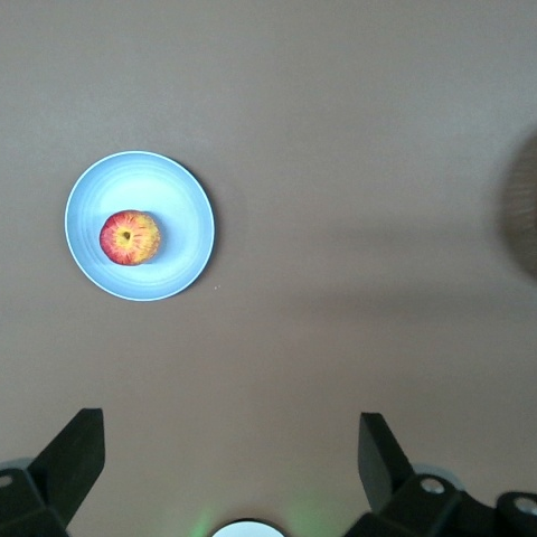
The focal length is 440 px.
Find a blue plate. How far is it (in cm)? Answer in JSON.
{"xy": [145, 181], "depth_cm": 57.5}
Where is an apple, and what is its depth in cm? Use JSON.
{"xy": [130, 237], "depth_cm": 53.1}
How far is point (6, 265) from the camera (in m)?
0.608
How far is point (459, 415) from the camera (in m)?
0.640
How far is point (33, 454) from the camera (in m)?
0.669
